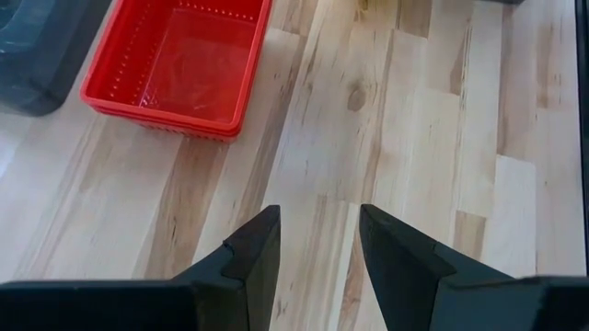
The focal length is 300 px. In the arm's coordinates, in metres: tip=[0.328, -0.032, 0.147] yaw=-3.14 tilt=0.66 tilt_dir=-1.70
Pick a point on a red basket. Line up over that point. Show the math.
Red basket: pixel (170, 77)
Going straight down, the gripper lands at: (290, 245)
Gap right in the image ≈ -0.120 m
Gap up in the image ≈ 0.156 m
Image right, in the arm's axes = (cos(yaw), sin(yaw)) = (cos(-3.14), sin(-3.14)) = (-1.000, -0.002)
Image up, in the arm's axes = (-sin(yaw), cos(yaw)) = (0.002, -1.000)
Move = gap right * image right + gap up * image up = -0.120 * (-1.000, -0.002) + 0.156 * (0.002, -1.000) = (0.120, -0.156) m
Target = tip + move = (0.328, -0.032) + (0.120, -0.156) = (0.448, -0.188) m
Length of the move = sqrt(0.120^2 + (-0.156)^2) = 0.197 m
Lined up to begin with (within 0.02 m)? 0.197 >= 0.02, so no
